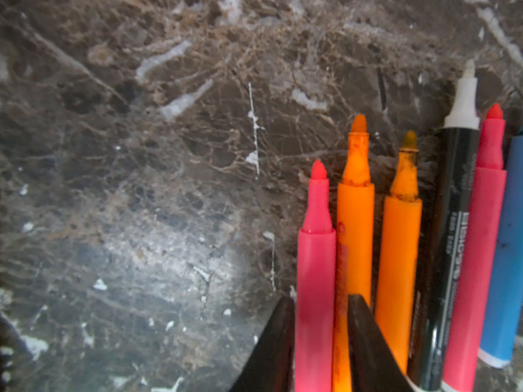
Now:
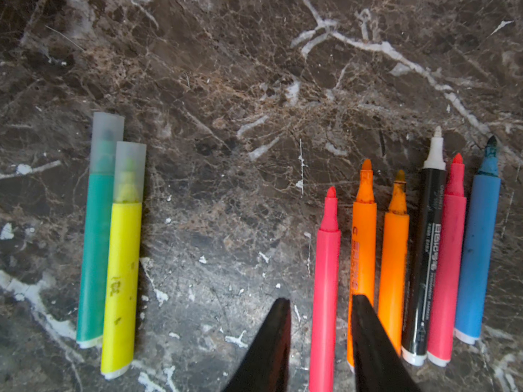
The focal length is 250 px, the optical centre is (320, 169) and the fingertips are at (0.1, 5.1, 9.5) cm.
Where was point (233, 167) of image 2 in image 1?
[135, 132]
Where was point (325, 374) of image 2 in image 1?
out of view
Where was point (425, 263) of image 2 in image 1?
[444, 270]
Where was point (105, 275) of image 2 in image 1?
out of view
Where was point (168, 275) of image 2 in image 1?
[42, 313]
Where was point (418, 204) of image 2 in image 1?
[435, 183]
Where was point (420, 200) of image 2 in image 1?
[438, 176]
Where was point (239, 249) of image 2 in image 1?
[159, 264]
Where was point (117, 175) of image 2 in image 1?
out of view
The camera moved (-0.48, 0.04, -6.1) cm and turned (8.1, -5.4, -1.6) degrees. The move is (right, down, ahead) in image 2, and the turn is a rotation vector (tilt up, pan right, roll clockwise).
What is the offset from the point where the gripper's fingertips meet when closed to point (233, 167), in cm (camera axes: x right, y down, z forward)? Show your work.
In image 1: (135, 132)
Lens distortion: small
With the camera's turn undone = (135, 132) rotated by (-8.1, 5.4, 1.6) degrees = (172, 164)
Parallax in x = 172 - 233 = -61 px
Pixels from centre = 172 - 320 = -148 px
Depth = (focal length * move right - pixels from centre * move ahead) / parallax = (250 * (-0.48) - (-148) * (-6.1)) / (-61) = (-120 - 902.8) / (-61) = -1022.8 / (-61) = 16.8 cm
Right of the camera = (x - centre x) * depth / focal length = (233 - 320) * 16.8 / 250 = -5.8 cm
Down from the camera = (y - centre y) * depth / focal length = (167 - 169) * 16.8 / 250 = -0.1 cm
Offset = (right, down, depth) - fingertips = (-5.8, -0.1, 16.8) - (0.1, 5.1, 9.5) = (-5.9, -5.2, 7.3) cm
Between the fingers? no
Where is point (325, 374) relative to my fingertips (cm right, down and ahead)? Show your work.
In image 1: out of view, so can't triangulate
Depth by eye: about 15.4 cm
Right of the camera: about 0.3 cm
Down from the camera: about 11.9 cm
Offset = (right, down, depth) - fingertips = (0.3, 11.9, 15.4) - (0.1, 5.1, 9.5) = (0.2, 6.8, 5.9) cm
Between the fingers? no
